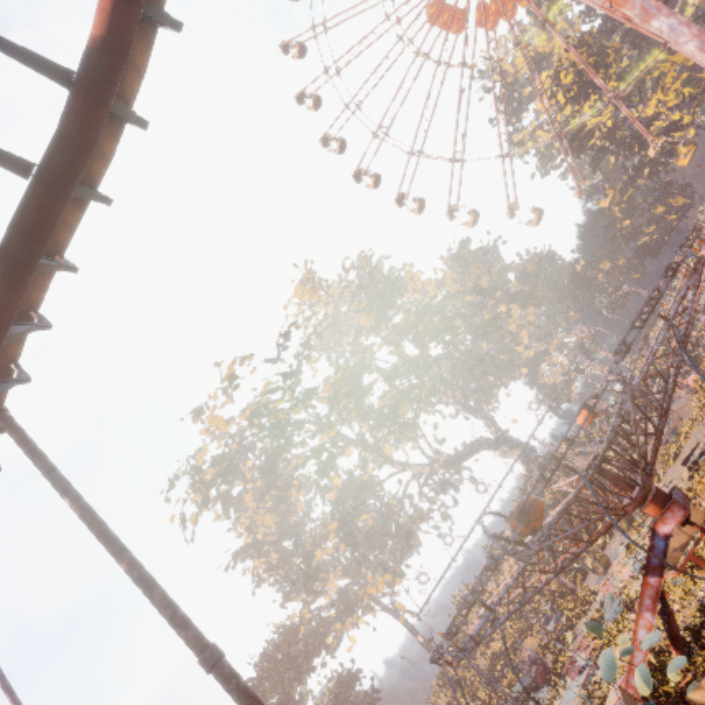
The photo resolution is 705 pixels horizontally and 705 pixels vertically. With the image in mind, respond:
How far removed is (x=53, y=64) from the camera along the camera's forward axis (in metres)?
4.07

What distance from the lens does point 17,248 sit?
14.2ft

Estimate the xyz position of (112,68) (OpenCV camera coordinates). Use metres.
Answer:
(-2.09, -2.48, 4.21)

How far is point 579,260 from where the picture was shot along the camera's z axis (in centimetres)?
7146

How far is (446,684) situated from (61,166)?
47.8 m

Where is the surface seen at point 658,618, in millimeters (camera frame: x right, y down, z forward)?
(7886, 6904, 15336)

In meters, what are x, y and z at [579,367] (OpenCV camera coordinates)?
(28.35, 1.53, 71.00)

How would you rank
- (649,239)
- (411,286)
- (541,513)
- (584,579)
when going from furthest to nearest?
(411,286)
(649,239)
(584,579)
(541,513)

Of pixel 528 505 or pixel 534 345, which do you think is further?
pixel 534 345

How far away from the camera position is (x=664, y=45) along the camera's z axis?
37.1m

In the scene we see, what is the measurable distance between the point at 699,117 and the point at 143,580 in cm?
5847

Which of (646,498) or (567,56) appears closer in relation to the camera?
(646,498)

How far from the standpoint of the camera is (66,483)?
5582mm

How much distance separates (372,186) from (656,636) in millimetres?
48984

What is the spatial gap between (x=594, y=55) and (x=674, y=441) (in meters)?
36.1

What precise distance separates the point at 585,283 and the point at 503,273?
9.80m

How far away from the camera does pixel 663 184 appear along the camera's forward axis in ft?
186

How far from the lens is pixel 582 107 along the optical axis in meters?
49.7

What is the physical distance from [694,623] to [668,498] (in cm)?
387

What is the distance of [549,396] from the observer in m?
75.4

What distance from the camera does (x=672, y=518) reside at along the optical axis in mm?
10806

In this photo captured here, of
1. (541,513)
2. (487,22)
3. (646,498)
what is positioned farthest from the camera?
(487,22)

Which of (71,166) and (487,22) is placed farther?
(487,22)
